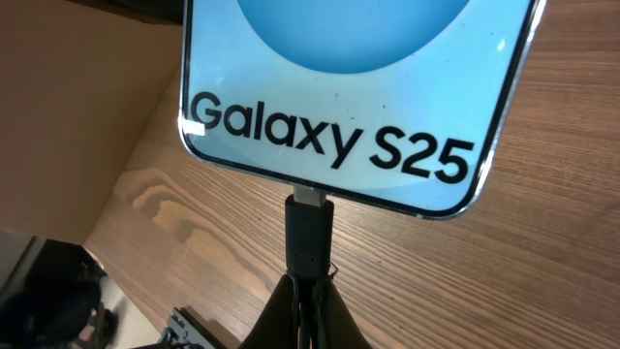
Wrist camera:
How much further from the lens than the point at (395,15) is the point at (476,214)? ~0.285 metres
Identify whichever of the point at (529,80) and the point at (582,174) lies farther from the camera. the point at (529,80)
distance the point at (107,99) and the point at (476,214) ~0.746 metres
